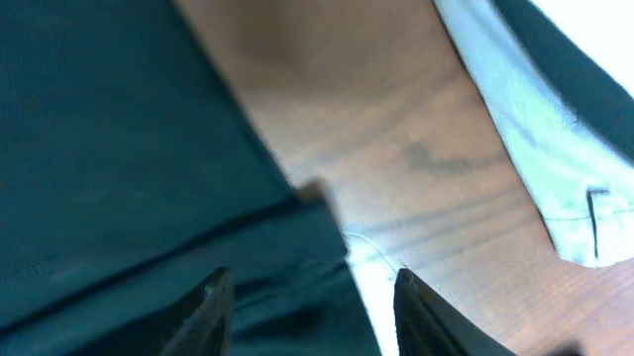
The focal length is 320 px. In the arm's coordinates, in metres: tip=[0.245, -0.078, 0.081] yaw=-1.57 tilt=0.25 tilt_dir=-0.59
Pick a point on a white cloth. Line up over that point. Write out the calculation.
White cloth: pixel (578, 176)
Where the gripper would land: (291, 196)
Gap right in the image ≈ 0.168 m
Gap up in the image ≈ 0.014 m
Image right, in the arm's axes = (cos(yaw), sin(yaw)) = (cos(-1.57), sin(-1.57)) = (0.001, -1.000)
Image up, in the arm's axes = (-sin(yaw), cos(yaw)) = (1.000, 0.001)
Move = gap right · image right + gap up · image up = 0.168 · (0.001, -1.000) + 0.014 · (1.000, 0.001) = (0.014, -0.168) m
New position = tip + move = (0.245, -0.078) + (0.014, -0.168) = (0.259, -0.246) m
Distance to move = √(0.014² + (-0.168)²) = 0.169 m
Lined up to begin with (within 0.02 m)? 0.169 ≥ 0.02, so no
